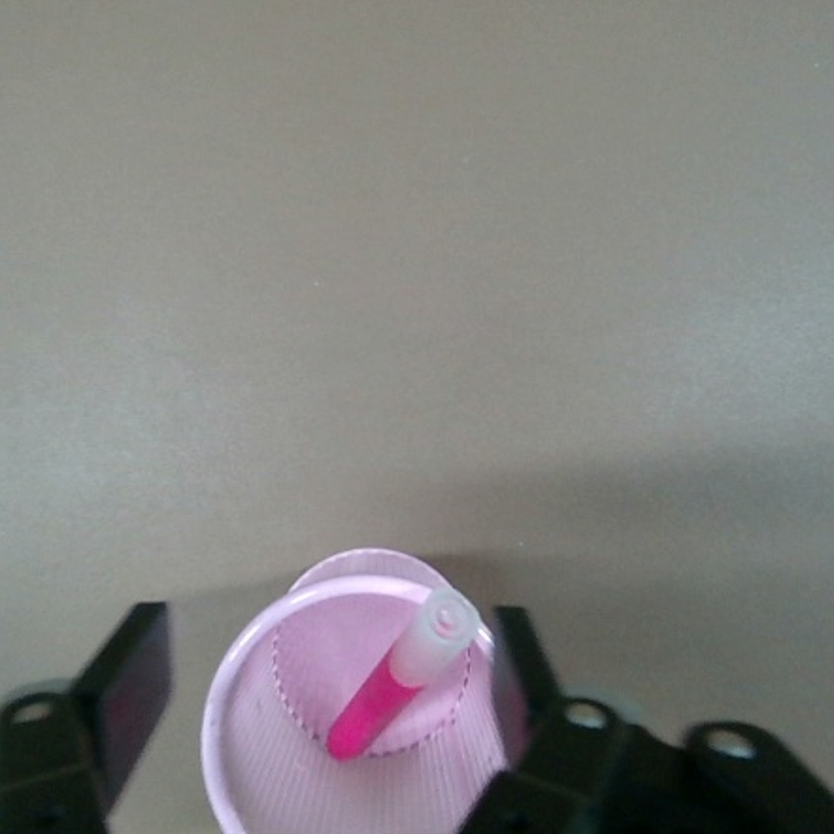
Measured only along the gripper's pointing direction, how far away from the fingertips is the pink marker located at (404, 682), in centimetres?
roughly 5 centimetres
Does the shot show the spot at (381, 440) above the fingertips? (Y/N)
Y
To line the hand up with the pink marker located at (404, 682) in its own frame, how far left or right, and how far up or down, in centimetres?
right by 2 centimetres; down by 3 centimetres
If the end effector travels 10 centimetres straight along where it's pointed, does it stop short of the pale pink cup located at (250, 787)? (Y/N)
N
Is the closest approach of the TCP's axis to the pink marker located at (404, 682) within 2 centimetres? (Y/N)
N
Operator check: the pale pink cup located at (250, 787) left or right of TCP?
left
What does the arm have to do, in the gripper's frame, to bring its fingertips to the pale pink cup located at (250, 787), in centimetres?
left by 3 centimetres; down by 6 centimetres; forward by 5 centimetres
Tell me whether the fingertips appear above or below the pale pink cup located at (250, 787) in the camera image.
above
